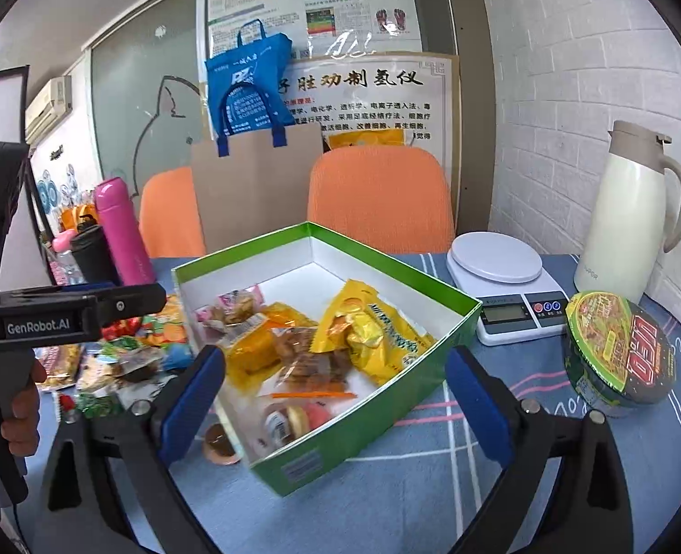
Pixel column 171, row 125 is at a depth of 94.0cm.
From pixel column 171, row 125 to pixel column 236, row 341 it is 121.9cm.
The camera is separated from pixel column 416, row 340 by 23.6cm.
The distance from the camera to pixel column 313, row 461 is 14.3cm.
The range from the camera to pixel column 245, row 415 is 20.2cm.
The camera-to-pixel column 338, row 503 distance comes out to 14.3cm.
